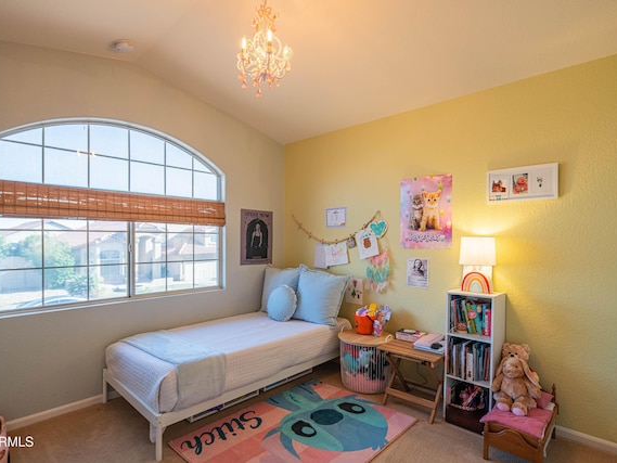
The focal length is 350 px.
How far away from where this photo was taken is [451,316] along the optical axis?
8.42 ft

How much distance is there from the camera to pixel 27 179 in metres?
2.46

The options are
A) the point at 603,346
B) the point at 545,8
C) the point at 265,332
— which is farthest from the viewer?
the point at 265,332

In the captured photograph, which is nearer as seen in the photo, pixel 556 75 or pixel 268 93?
pixel 556 75

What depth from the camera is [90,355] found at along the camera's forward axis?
2670 millimetres

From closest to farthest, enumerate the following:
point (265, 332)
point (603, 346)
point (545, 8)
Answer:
point (545, 8), point (603, 346), point (265, 332)

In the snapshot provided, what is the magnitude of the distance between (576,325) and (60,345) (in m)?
3.59

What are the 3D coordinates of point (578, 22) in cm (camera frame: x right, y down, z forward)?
(148, -115, 194)

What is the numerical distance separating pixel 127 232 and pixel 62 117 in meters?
0.99

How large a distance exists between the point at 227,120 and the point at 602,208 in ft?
10.4

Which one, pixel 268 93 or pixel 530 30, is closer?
pixel 530 30

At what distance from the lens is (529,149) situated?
2459 millimetres

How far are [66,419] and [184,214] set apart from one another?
1.80 meters

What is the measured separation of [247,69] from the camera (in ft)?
5.99

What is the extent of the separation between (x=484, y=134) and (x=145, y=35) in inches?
102

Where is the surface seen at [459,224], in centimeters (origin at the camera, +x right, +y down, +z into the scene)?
(119, -5, 278)

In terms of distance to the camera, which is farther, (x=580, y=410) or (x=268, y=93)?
(x=268, y=93)

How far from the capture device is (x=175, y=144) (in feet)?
10.8

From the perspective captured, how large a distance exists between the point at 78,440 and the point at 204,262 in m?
1.70

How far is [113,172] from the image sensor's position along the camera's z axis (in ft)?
9.44

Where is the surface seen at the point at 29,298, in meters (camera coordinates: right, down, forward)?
(-2.01, 0.49, 2.48)

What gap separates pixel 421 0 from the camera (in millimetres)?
1945

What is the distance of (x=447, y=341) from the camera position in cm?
251
